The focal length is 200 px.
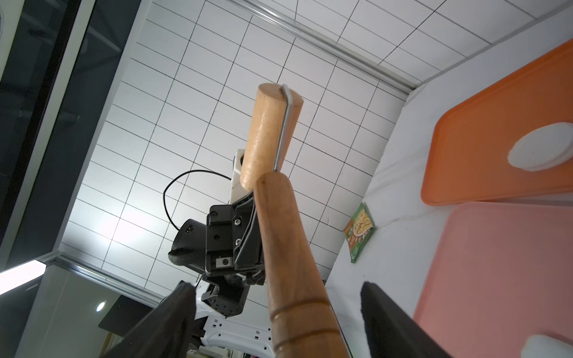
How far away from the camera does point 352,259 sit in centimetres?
65.9

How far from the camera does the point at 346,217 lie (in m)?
0.81

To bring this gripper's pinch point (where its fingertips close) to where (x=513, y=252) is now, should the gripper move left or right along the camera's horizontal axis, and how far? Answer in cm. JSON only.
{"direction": "right", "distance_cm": 31.0}

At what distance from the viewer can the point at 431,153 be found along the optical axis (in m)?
0.50

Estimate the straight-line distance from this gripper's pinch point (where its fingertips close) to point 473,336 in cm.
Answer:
35.1

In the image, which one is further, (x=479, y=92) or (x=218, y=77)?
(x=218, y=77)

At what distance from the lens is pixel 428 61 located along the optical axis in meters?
0.61

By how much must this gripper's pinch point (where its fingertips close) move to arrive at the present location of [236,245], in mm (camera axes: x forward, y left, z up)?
(102, 44, -9)

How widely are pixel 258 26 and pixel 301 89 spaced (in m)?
0.27

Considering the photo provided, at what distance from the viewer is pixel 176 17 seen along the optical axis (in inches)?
29.44

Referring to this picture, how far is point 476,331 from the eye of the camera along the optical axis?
10.71 inches

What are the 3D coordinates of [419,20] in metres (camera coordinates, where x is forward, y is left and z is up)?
(0.520, -0.360, 0.385)

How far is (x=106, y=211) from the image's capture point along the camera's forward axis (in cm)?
80.6

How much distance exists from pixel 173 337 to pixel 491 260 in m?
0.41

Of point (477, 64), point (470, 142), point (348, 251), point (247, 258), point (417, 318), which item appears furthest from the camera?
point (348, 251)

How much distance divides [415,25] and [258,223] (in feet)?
2.20

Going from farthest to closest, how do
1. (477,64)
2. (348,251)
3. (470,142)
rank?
(348,251) > (477,64) > (470,142)

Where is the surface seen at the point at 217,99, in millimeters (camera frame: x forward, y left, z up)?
(770, 242, 289)

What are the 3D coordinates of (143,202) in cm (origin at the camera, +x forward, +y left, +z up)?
(80.2, 55.0, -8.3)

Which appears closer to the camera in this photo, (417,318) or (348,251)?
(417,318)

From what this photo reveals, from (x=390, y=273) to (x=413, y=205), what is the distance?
0.533 feet

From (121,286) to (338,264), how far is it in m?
0.87

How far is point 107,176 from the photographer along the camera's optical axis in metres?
0.80

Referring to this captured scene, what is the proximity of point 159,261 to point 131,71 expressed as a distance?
0.70 m

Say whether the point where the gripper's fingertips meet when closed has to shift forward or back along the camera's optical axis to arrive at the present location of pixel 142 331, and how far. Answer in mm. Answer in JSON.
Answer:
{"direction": "back", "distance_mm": 30}

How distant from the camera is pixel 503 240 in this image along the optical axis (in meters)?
0.28

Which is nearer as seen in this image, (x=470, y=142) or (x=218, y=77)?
(x=470, y=142)
